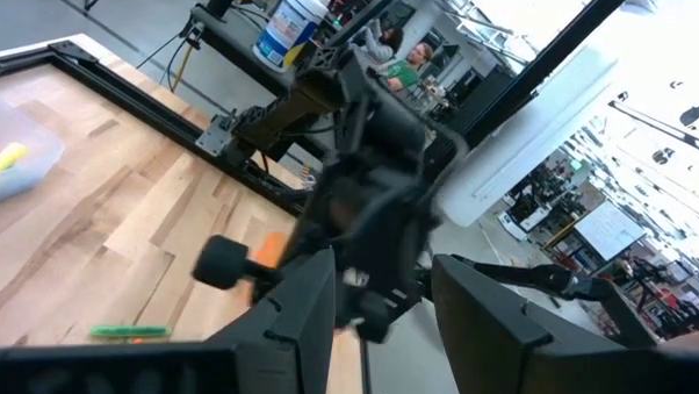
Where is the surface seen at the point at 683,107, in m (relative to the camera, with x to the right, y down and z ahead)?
(3.420, -0.916, 3.787)

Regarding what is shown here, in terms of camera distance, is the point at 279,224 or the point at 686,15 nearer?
the point at 279,224

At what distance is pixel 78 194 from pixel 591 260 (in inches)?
187.09

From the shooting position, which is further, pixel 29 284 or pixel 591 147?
pixel 591 147

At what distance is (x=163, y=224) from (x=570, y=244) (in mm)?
4649

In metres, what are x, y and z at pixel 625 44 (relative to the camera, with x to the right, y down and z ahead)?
(2.600, -1.435, 3.502)

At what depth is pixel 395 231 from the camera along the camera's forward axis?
24.1 centimetres

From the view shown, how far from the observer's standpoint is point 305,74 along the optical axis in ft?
1.89

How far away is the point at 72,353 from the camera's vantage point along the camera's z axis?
3.6 cm

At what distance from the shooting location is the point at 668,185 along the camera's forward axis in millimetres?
3957

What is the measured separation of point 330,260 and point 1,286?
1.395ft

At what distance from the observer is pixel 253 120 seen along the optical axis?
73.8 centimetres

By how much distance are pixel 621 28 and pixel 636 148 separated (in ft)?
4.44

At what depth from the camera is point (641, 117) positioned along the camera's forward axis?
4022mm

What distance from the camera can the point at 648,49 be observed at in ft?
11.36

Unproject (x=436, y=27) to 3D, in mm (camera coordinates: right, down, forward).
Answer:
(1011, -1980, 4398)

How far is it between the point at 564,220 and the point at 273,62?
448.9cm

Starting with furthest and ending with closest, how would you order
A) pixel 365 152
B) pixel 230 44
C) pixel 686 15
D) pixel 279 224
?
pixel 686 15, pixel 230 44, pixel 279 224, pixel 365 152

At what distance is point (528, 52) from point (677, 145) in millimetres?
1839

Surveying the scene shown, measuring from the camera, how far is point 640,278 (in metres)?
4.01

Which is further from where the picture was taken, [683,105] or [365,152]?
[683,105]

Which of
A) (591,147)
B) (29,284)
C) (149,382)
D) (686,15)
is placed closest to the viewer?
(149,382)

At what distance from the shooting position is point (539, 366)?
2.22 inches
